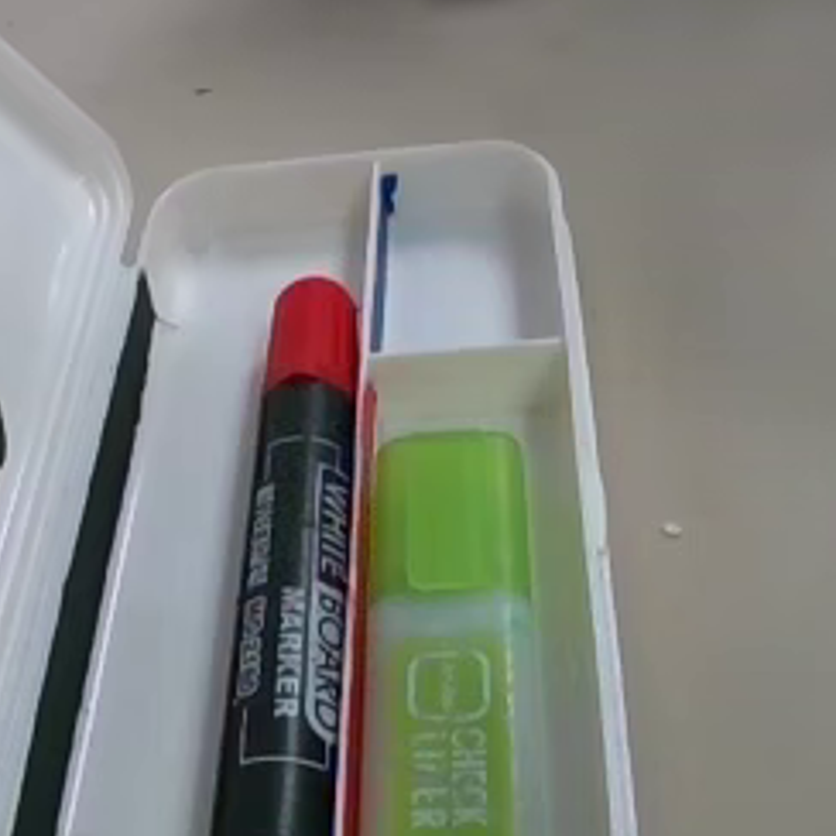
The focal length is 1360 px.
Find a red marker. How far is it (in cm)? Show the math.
Position in the image: (279, 604)
Edges: (237, 604), (346, 613)
Apparent span = sqrt((346 - 237)^2 + (613 - 604)^2) = 109 px
Actual span: about 1.8 cm
Distance from the camera = focal length * actual span / apparent span = 1360 * 1.8 / 109 = 22.5 cm
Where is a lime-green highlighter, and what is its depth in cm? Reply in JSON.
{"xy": [460, 786], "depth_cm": 19.3}
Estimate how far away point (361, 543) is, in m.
0.228
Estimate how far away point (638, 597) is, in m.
0.220
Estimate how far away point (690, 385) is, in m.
0.249
